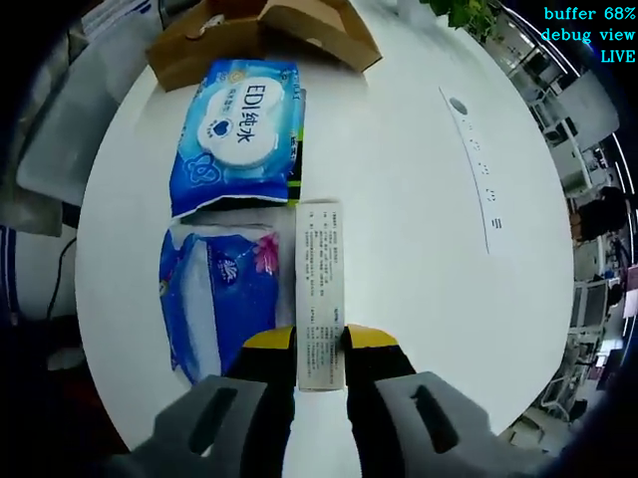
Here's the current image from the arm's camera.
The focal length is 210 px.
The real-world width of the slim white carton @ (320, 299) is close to 2.8 cm.
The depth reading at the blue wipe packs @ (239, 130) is 15.2 cm.
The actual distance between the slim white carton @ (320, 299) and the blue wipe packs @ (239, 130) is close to 14.7 cm.
